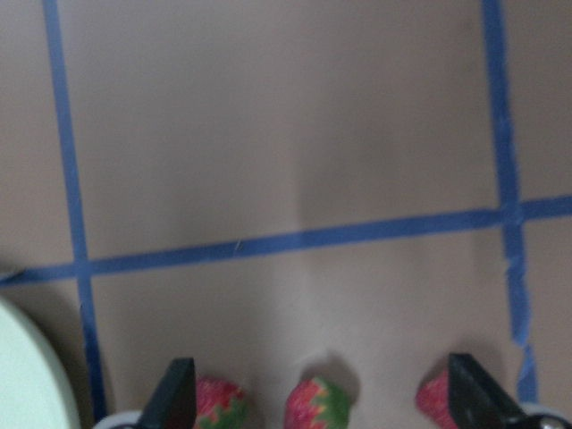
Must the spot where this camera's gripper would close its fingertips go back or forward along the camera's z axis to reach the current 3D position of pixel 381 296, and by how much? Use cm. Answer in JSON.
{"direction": "forward", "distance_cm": 5.3}

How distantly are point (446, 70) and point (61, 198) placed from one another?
0.23m

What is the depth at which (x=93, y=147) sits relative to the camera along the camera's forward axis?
24.3 centimetres

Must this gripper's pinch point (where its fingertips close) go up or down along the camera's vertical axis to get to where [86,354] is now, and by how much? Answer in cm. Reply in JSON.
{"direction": "down", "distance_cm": 2.5}

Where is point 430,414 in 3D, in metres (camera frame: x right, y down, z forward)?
(0.067, 0.093, 0.193)

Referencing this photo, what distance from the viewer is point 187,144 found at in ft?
0.76

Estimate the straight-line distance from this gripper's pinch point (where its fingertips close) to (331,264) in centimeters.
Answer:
6.7

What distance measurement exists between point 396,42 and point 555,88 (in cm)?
7.7

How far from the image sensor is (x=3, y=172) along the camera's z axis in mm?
257

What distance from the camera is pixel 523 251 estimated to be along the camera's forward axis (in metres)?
0.20

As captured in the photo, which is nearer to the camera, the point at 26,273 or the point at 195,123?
the point at 195,123

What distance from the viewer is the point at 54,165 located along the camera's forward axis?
0.817ft

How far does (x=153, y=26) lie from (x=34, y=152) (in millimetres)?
105

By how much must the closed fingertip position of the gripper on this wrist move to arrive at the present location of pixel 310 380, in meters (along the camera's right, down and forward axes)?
(0.000, 0.026, 0.052)

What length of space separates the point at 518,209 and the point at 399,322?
0.261 ft

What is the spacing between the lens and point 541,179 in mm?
197

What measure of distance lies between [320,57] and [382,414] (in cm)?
18.8

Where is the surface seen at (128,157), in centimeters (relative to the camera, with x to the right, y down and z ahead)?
(-9.2, -3.4, 23.9)

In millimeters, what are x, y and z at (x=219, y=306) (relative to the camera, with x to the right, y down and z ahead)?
(-38, 50, 232)

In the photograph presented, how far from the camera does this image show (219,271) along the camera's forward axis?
0.23 meters

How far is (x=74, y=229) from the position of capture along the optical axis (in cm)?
24.8

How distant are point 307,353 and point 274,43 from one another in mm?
166

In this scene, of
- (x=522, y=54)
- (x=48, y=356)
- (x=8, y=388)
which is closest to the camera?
(x=522, y=54)

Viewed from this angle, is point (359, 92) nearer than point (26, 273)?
Yes

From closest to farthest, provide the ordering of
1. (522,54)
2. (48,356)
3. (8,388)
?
1. (522,54)
2. (48,356)
3. (8,388)

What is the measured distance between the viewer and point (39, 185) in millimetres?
252

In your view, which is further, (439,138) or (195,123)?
(195,123)
